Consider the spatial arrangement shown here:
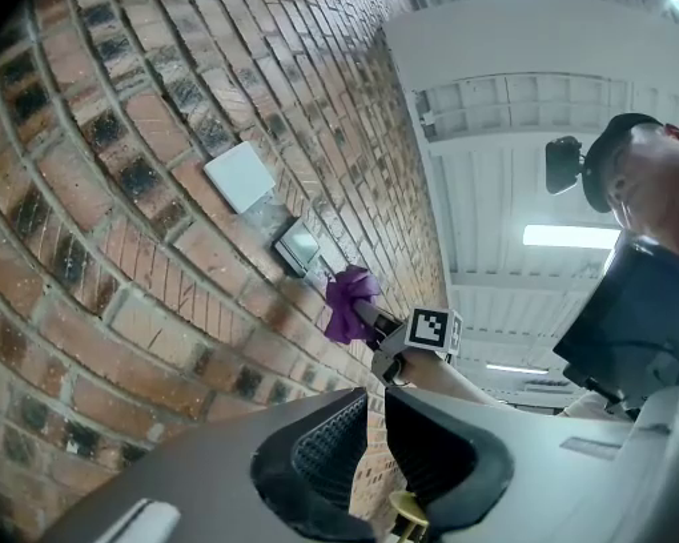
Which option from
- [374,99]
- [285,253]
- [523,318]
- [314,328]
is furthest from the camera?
[523,318]

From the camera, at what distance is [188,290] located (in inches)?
9.67

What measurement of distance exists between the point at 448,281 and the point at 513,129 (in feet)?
4.393

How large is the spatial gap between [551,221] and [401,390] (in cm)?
201.8

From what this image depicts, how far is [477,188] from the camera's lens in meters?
1.296

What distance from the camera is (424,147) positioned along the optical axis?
42.46 inches

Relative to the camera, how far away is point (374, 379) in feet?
2.104

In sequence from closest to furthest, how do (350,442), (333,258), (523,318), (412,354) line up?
(350,442) < (412,354) < (333,258) < (523,318)

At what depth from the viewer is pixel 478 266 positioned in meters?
1.846

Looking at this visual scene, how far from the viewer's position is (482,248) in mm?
1660

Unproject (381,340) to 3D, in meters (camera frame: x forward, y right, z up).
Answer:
(0.330, 0.071, -0.119)

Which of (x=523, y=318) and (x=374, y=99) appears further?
(x=523, y=318)

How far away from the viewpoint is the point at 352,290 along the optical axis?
0.381 m

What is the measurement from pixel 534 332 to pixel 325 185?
3.411 meters

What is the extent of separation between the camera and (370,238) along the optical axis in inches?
24.09

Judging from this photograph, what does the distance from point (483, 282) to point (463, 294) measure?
0.398 metres

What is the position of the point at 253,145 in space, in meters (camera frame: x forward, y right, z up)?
(0.306, -0.150, 0.212)

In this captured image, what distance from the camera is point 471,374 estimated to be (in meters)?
3.199

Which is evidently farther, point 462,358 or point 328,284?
point 462,358

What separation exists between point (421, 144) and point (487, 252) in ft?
4.249

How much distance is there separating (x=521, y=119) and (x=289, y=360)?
1.769 m

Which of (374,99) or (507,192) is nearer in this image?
(374,99)

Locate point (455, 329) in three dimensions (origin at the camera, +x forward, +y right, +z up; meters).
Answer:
(0.264, 0.174, -0.088)
